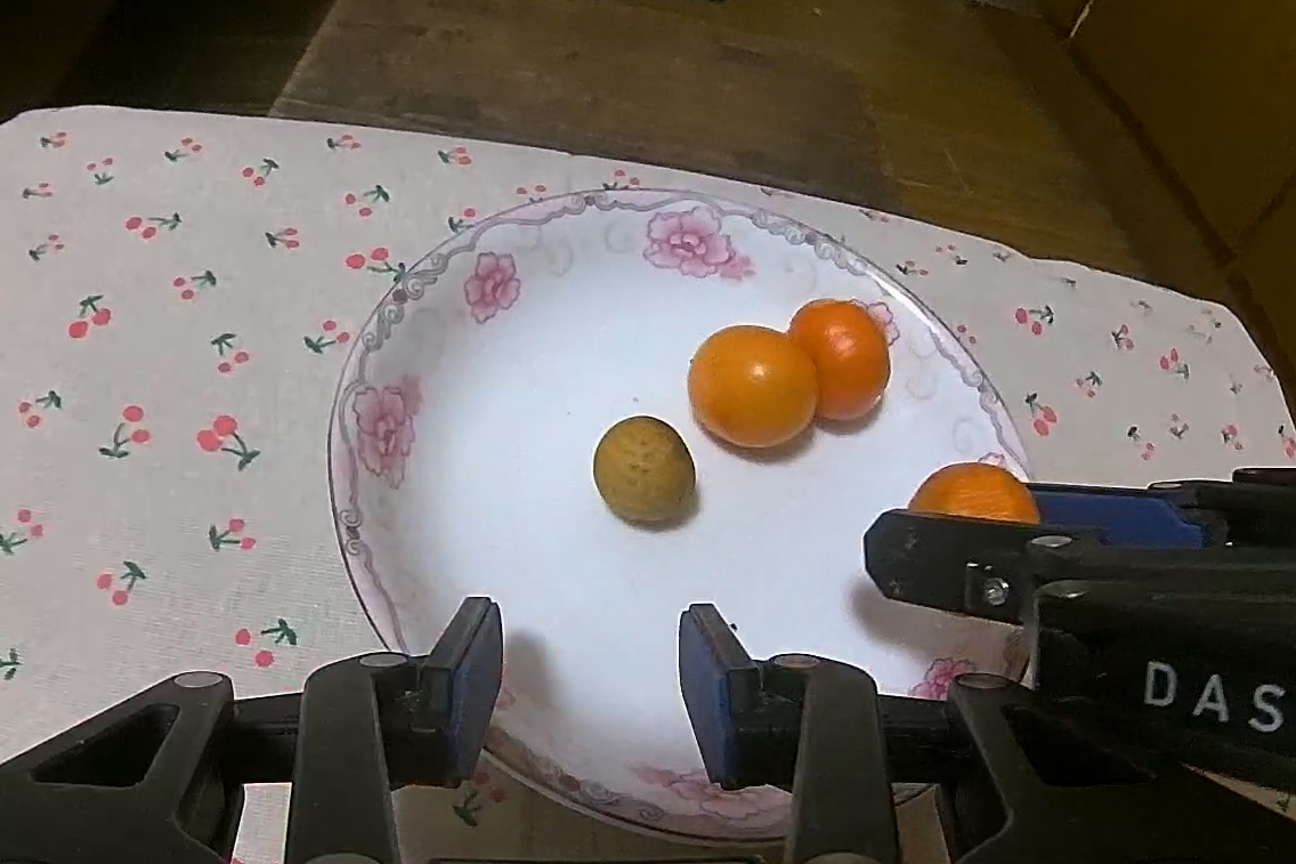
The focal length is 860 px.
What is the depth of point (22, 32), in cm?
37.0
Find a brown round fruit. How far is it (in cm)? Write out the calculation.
Pixel: (641, 458)
Opposite edges: (644, 416), (644, 523)
Apparent span = 523 - 416 = 107 px
Actual span ≈ 2.7 cm
Depth = focal length × actual span / apparent span = 860 × 2.7 / 107 = 21.7 cm
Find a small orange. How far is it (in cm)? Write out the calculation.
Pixel: (748, 376)
Opposite edges: (688, 386), (817, 386)
Apparent span = 817 - 688 = 129 px
Actual span ≈ 3.6 cm
Depth = focal length × actual span / apparent span = 860 × 3.6 / 129 = 24.0 cm
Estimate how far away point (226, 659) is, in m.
0.186
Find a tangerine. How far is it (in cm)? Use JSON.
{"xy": [971, 489], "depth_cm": 17.3}
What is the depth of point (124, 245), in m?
0.250
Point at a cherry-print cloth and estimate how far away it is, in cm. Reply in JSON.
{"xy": [45, 478], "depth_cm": 19.9}
